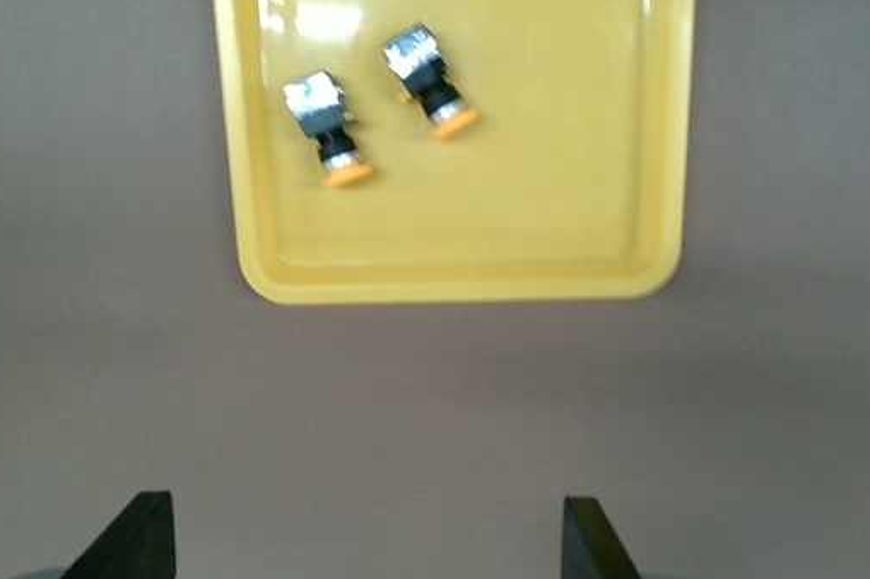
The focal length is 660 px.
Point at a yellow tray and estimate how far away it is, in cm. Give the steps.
Location: (559, 19)
Edges: (225, 117), (687, 106)
Size in the image = √((687 - 225)² + (117 - 106)²) = 462 px
True size ≈ 33.3 cm
Depth = focal length × true size / size in the image = 660 × 33.3 / 462 = 47.6 cm
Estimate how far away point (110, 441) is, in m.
0.572
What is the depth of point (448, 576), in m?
0.588
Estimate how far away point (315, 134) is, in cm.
48.0
